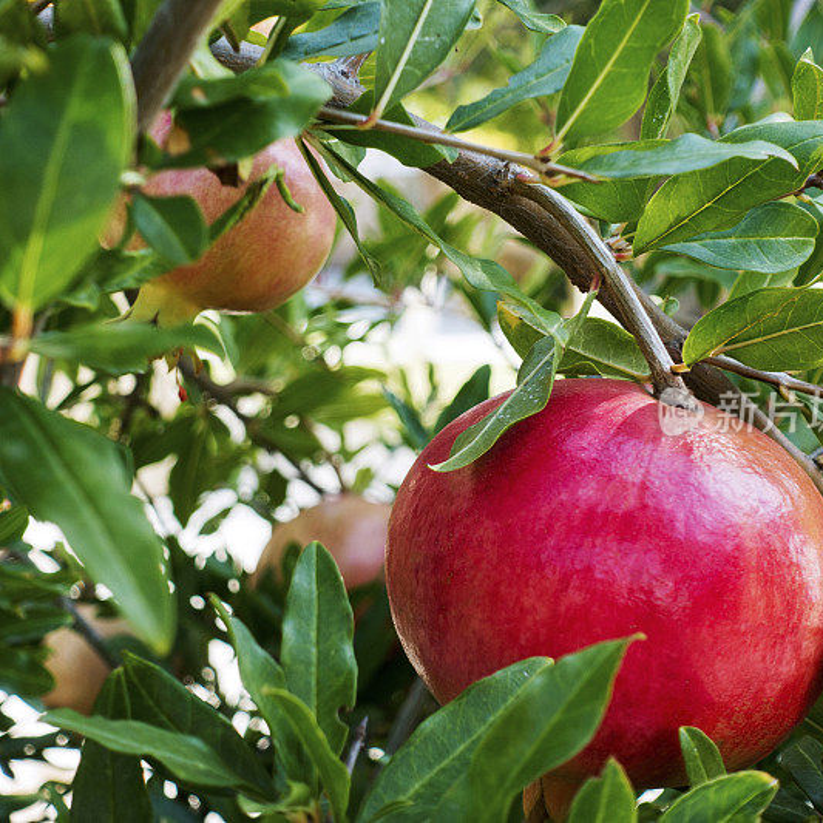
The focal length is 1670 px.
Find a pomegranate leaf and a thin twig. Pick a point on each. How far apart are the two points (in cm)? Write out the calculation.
Pomegranate leaf: at (53, 172), depth ≈ 26.9 cm
Thin twig: at (457, 144), depth ≈ 34.4 cm
Offset in the image plane ≈ 7.1 cm
Depth offset = 34.4 - 26.9 = 7.5 cm
Total distance = √(offset in the image plane² + depth offset²) = √(7.1² + 7.5²) = 10.3 cm
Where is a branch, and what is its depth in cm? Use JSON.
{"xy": [559, 246], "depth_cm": 40.2}
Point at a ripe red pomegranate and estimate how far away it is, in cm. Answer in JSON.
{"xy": [624, 573], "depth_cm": 34.9}
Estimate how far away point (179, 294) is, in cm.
48.2
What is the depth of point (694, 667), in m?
0.353
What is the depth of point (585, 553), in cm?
35.1
